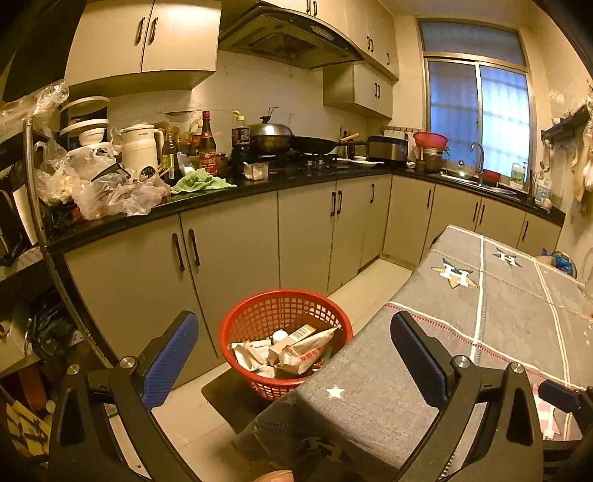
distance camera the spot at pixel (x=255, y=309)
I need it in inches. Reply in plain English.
The spot at pixel (x=255, y=309) sits about 16.3 inches away.

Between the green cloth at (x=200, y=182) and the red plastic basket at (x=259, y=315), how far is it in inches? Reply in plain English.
My estimate is 19.6 inches.

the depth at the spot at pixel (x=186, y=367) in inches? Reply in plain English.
It's roughly 31.2 inches from the lens.

